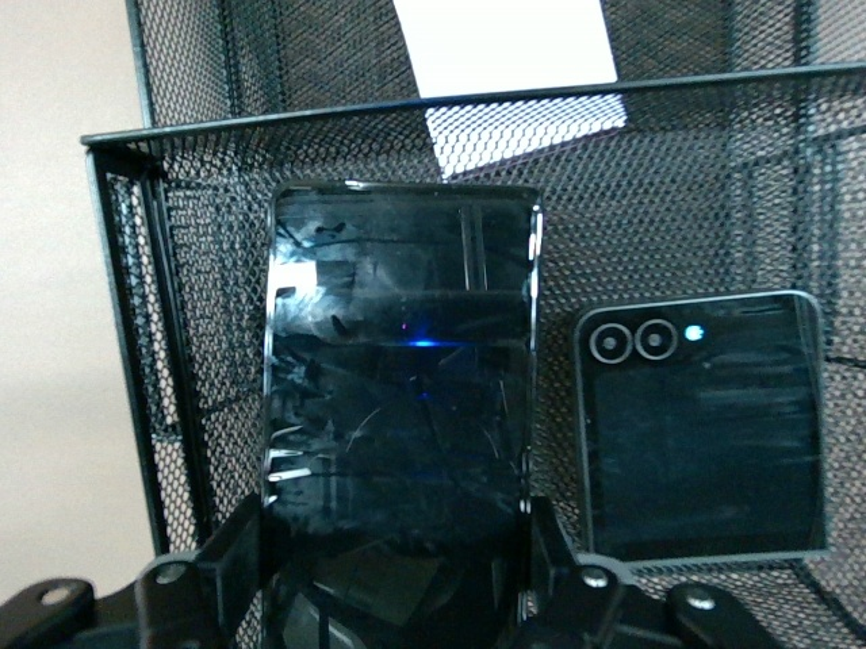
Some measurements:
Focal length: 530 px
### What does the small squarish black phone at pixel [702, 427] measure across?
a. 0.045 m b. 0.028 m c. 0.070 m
c.

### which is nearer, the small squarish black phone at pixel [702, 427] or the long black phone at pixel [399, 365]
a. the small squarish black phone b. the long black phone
b.

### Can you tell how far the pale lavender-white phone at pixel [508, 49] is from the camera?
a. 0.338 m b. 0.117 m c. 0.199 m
c.

